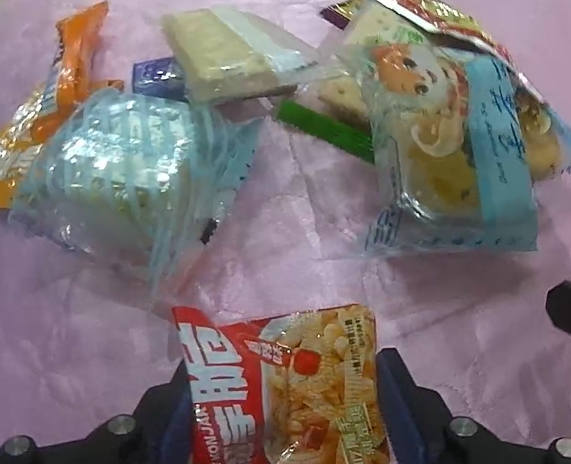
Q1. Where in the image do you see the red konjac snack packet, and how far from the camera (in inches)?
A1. [285, 408], 4 inches

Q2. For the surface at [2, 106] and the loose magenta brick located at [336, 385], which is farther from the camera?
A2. loose magenta brick not visible

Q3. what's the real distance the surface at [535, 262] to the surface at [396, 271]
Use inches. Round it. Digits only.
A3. 3

